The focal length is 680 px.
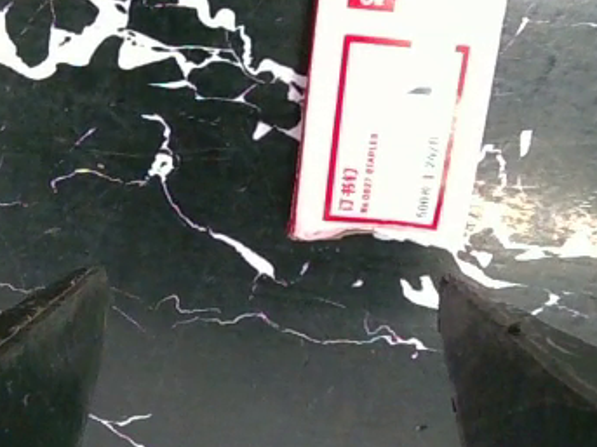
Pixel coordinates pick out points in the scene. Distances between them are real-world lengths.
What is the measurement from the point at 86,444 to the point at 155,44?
114 millimetres

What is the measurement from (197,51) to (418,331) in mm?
90

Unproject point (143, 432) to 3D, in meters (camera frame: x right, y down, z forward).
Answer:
(-0.043, 0.058, 0.190)

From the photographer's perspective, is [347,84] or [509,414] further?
[347,84]

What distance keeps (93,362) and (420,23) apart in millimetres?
98

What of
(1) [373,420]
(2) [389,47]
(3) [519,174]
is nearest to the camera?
(2) [389,47]

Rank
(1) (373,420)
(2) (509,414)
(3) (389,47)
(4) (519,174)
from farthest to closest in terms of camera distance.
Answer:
(1) (373,420) → (4) (519,174) → (3) (389,47) → (2) (509,414)

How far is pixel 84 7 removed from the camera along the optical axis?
0.15m

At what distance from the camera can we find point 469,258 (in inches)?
6.75

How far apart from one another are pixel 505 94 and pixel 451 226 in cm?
3.3

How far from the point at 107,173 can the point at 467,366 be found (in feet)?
0.31

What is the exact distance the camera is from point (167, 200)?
0.17 metres

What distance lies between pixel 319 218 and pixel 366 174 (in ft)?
0.05

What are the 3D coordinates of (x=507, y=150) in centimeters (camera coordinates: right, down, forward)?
(4.9, -1.7, 16.2)

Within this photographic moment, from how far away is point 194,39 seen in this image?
0.15 m

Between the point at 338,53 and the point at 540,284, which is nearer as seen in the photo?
the point at 338,53

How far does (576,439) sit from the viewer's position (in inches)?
3.33

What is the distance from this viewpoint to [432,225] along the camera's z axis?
158 mm

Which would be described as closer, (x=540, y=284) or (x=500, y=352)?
(x=500, y=352)

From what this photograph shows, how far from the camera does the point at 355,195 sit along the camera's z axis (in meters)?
0.15

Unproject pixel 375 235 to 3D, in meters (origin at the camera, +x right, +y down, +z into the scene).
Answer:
(0.019, 0.003, 0.169)

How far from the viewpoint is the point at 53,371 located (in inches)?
4.53

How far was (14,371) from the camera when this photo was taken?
0.323 feet
